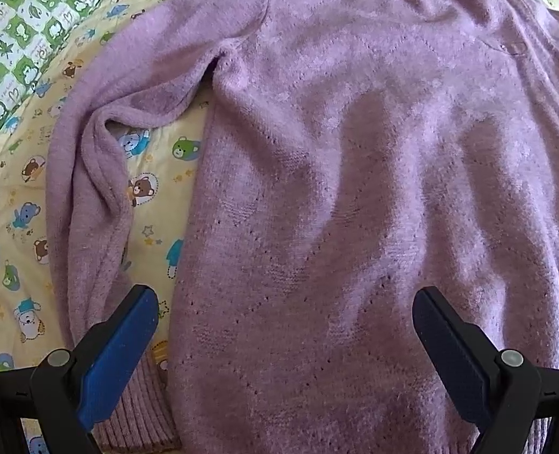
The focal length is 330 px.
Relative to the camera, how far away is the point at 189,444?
145 millimetres

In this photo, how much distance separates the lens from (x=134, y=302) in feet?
0.312

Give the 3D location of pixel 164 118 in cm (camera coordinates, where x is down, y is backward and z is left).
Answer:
(-8.9, -25.5, 9.7)

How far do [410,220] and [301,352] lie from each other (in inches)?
4.16

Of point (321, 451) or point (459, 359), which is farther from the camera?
point (321, 451)

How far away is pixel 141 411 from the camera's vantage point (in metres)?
0.153

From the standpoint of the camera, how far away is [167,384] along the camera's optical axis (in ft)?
0.548

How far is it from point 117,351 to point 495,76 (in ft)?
1.204

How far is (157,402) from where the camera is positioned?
0.525 feet

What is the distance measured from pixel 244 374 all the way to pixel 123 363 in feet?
0.320

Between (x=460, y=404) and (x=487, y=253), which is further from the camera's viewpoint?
(x=487, y=253)

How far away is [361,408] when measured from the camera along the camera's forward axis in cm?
15.0

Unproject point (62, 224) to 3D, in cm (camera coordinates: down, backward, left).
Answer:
(0.2, -20.1, 15.6)

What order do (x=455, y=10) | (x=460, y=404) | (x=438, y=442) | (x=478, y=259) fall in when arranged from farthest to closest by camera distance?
1. (x=455, y=10)
2. (x=478, y=259)
3. (x=438, y=442)
4. (x=460, y=404)

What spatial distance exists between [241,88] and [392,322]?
20.8cm

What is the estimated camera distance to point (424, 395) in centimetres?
14.5

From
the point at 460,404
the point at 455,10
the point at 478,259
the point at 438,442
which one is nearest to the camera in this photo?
the point at 460,404

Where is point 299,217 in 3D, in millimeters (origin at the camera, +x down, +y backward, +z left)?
(-6, -213, -13)

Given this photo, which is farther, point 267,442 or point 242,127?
point 242,127

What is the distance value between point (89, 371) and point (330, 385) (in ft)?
0.422

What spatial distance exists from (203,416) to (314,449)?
0.198 feet

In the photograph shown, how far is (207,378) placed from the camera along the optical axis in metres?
0.164

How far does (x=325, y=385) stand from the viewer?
161mm
